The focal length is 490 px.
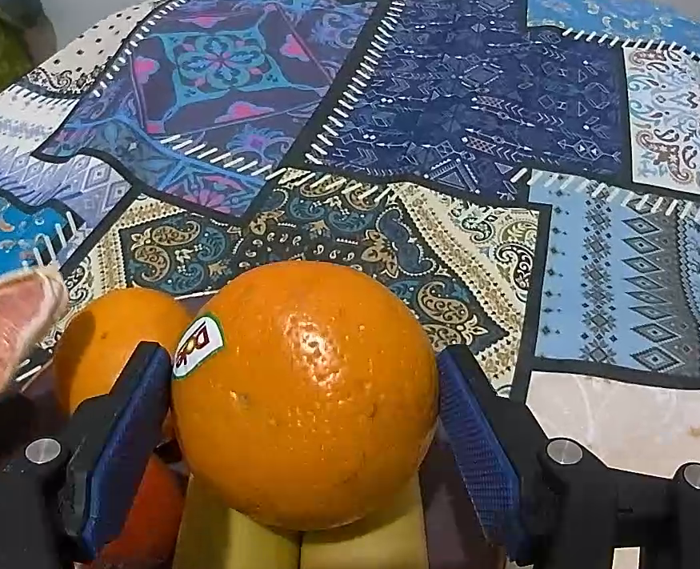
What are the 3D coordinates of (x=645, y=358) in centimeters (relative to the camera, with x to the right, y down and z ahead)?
(13.1, 3.5, 19.0)

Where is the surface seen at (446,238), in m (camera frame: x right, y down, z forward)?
(0.051, -0.024, 0.257)

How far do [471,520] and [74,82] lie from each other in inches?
16.79

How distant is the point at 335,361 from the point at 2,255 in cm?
26.1

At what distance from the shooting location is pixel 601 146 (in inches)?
11.00

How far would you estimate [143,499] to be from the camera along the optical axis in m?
0.13

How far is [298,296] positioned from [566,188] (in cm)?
21.9

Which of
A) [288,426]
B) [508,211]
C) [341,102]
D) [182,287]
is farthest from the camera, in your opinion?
[341,102]

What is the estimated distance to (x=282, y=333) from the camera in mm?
101

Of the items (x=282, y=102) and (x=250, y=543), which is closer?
(x=250, y=543)

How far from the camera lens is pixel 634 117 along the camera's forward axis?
28.5 centimetres

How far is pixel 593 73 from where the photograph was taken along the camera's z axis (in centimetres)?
30.8

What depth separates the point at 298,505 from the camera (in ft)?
0.32

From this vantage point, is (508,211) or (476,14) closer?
(508,211)

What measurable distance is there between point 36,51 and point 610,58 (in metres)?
1.60

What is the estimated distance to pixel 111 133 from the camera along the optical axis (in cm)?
28.3

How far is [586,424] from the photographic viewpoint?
0.575 ft

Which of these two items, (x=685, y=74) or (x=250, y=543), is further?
(x=685, y=74)

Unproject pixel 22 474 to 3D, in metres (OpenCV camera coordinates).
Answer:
(-0.052, 0.033, 0.064)

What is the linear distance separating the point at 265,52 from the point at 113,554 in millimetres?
363

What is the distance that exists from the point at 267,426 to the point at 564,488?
0.188ft

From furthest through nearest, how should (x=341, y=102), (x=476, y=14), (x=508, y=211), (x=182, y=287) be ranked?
(x=476, y=14) → (x=341, y=102) → (x=508, y=211) → (x=182, y=287)

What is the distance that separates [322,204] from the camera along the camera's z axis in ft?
0.90
